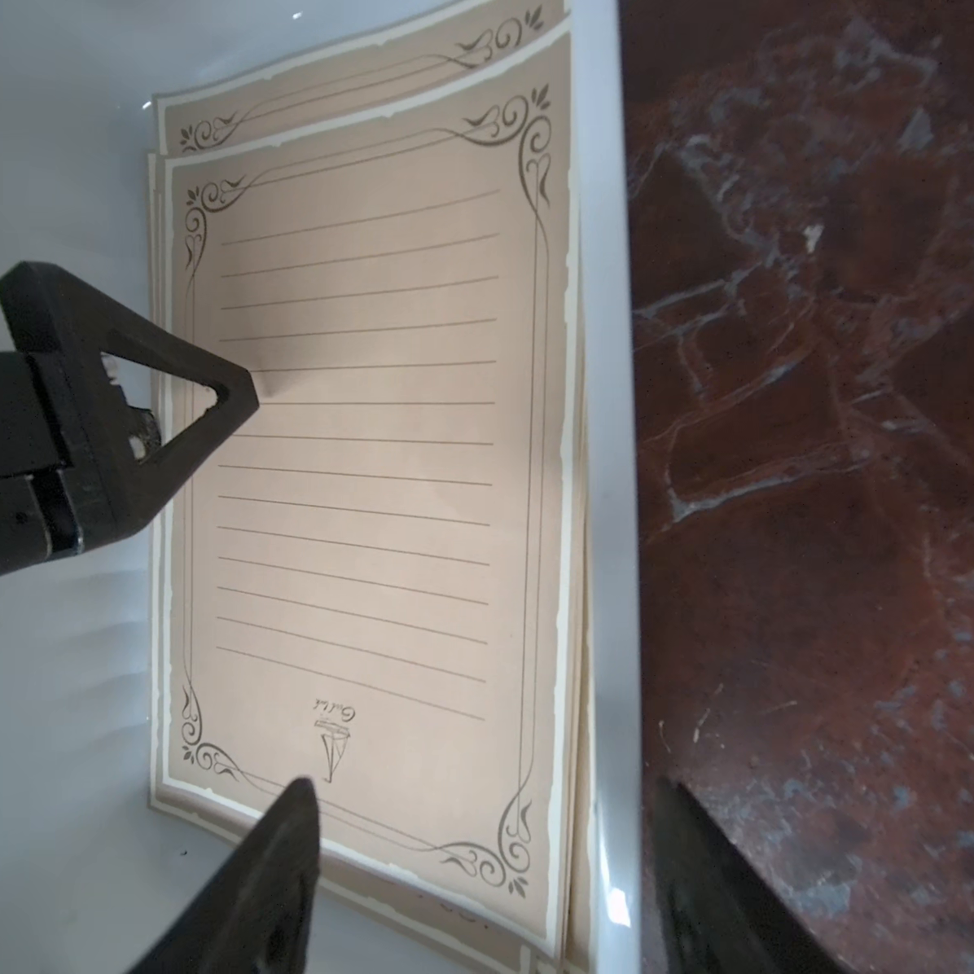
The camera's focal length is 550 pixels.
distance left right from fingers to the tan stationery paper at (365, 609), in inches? Left: 1.7 inches.
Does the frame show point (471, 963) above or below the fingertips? Below.
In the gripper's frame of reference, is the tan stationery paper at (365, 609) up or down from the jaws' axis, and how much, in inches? Down: 1.5 inches.
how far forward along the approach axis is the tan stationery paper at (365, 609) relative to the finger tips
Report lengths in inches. 3.9 inches.
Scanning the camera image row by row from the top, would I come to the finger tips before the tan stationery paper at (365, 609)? No.
